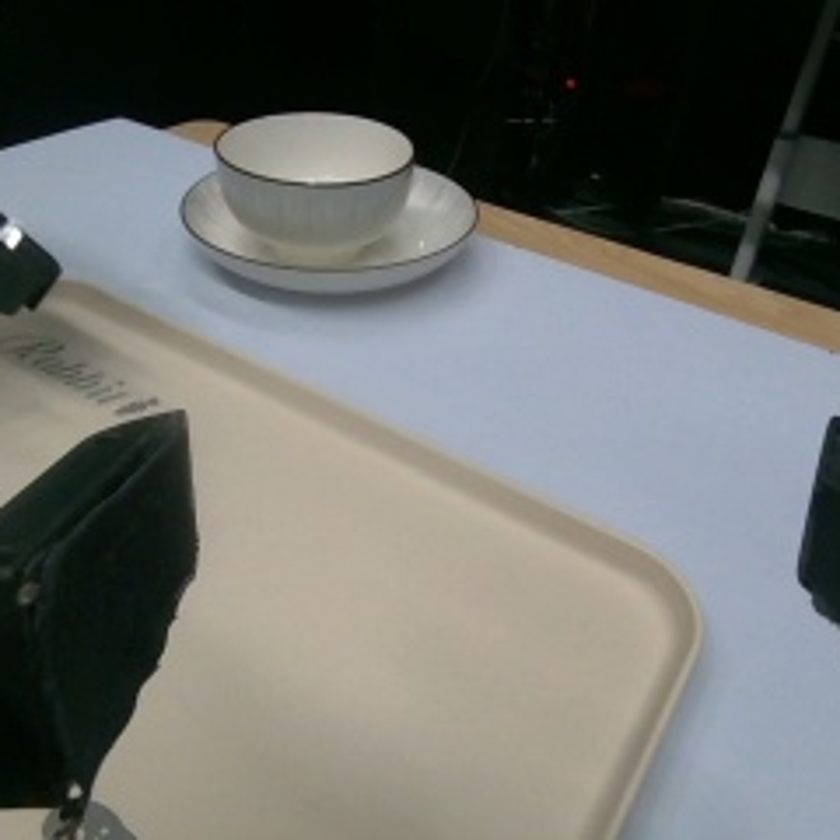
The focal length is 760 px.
Quick check: the white bowl wider than 4.1 centimeters? Return a boolean. True
For the log: distance between the saucer near [425, 236] and the white bowl near [313, 166]? 8.4 centimeters
Give me the range from the camera to the white bowl. 47.5 centimeters
